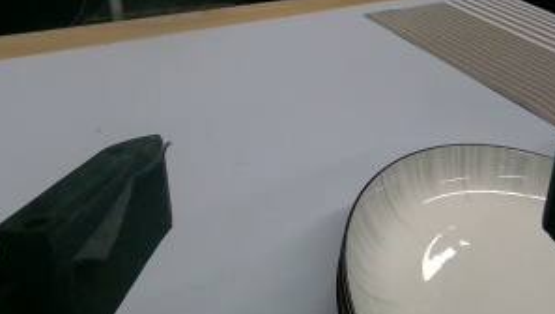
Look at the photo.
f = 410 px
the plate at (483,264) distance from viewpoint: 21.2 cm
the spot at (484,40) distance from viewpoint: 45.7 cm
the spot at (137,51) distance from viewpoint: 39.0 cm
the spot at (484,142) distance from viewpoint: 30.7 cm
